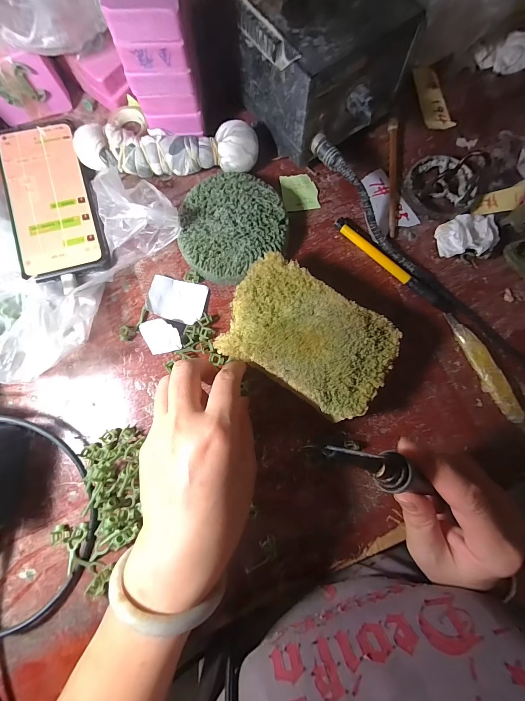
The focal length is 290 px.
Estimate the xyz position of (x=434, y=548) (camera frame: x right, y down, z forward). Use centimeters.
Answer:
(11.7, 13.3, 19.6)

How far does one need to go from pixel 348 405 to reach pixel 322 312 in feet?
0.248

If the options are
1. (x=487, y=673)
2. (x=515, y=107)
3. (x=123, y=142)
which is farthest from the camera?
(x=515, y=107)

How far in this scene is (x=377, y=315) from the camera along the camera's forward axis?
9.29 inches

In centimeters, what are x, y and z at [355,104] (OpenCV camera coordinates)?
(7.9, -21.0, 24.8)

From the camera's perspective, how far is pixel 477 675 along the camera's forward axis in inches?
5.93

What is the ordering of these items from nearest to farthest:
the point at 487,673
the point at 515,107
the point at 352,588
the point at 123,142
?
the point at 487,673 < the point at 352,588 < the point at 123,142 < the point at 515,107

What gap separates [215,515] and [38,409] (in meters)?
0.202

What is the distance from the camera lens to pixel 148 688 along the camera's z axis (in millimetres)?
160

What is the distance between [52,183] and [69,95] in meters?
0.105

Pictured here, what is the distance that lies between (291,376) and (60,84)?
1.186 ft

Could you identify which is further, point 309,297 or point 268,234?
point 268,234

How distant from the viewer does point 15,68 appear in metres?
0.258

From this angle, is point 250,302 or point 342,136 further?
point 342,136

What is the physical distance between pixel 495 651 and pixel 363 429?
0.476ft

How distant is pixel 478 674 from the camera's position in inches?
5.93

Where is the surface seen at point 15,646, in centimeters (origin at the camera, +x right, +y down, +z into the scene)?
(-19.9, 23.8, 23.4)

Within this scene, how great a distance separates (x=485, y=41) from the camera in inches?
12.16

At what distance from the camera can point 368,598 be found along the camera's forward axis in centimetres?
20.4

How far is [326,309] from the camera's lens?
0.766 ft

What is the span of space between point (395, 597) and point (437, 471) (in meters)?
0.095

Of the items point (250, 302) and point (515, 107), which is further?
point (515, 107)

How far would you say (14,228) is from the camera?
27.2 centimetres
